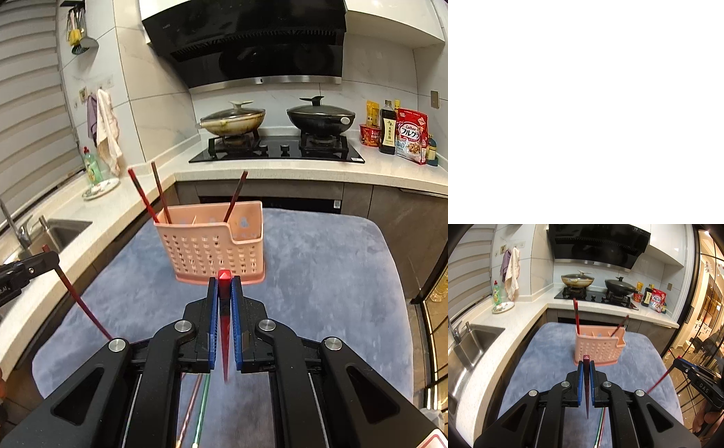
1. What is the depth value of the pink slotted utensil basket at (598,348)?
35.7 centimetres
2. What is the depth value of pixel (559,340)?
50.6 centimetres
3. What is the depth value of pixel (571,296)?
89.6 centimetres
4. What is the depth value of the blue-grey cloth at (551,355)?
42.6 centimetres
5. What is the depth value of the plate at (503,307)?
60.0 centimetres
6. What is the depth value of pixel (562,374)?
36.1 centimetres
